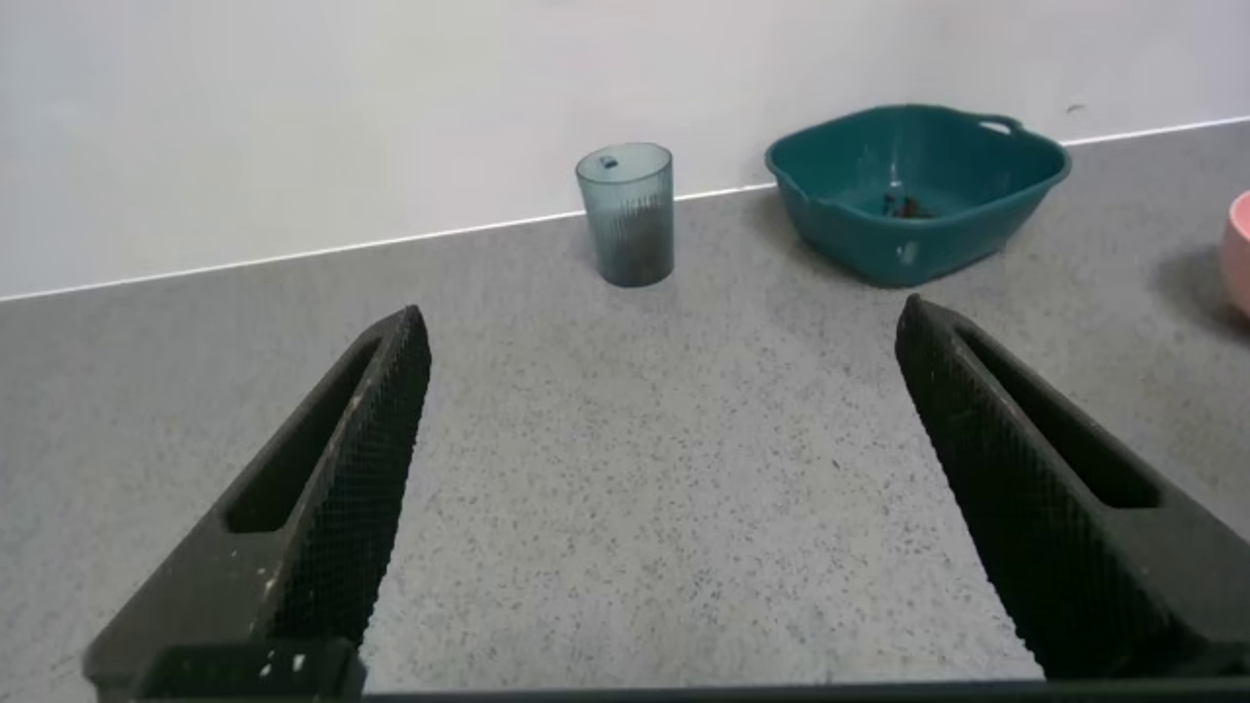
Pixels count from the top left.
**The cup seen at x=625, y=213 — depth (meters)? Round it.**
0.53

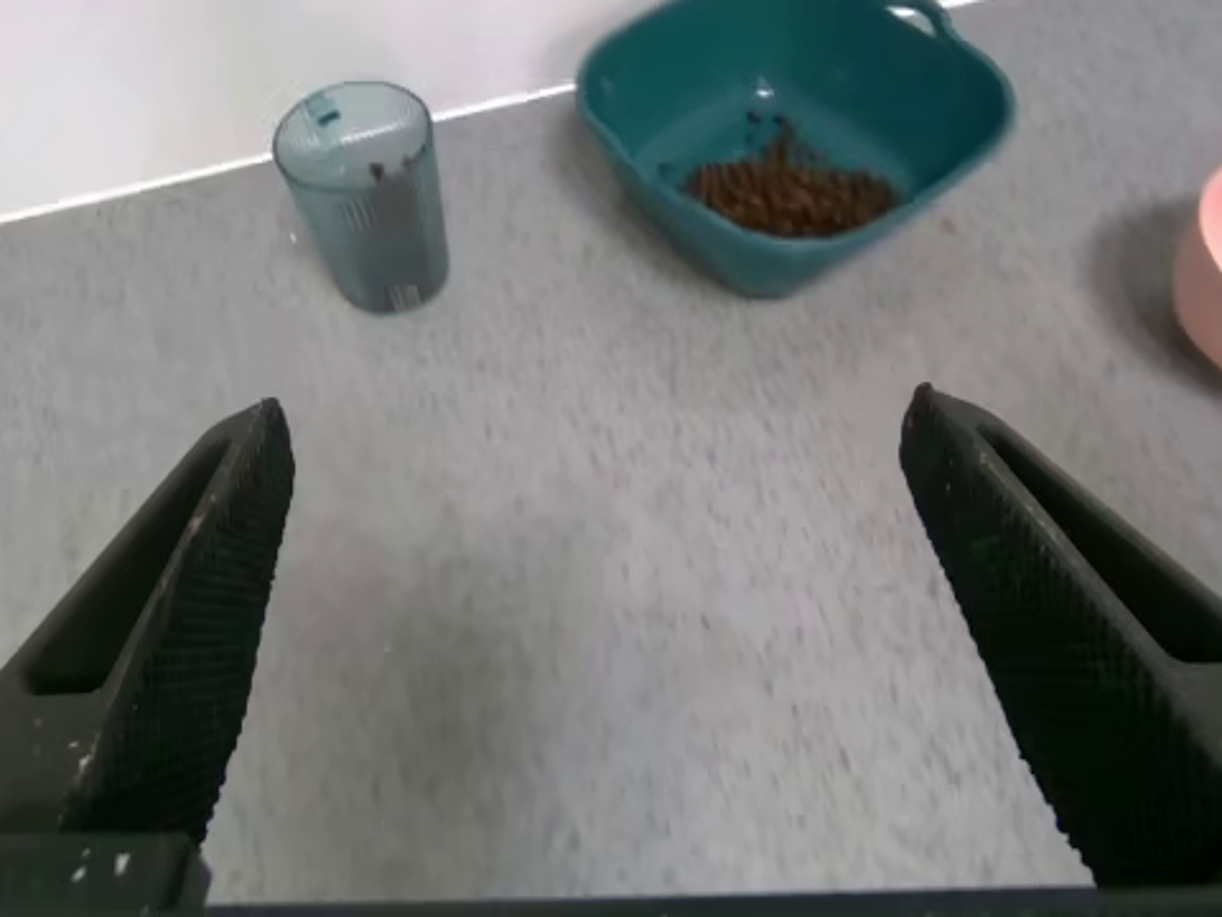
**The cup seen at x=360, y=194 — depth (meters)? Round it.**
0.41

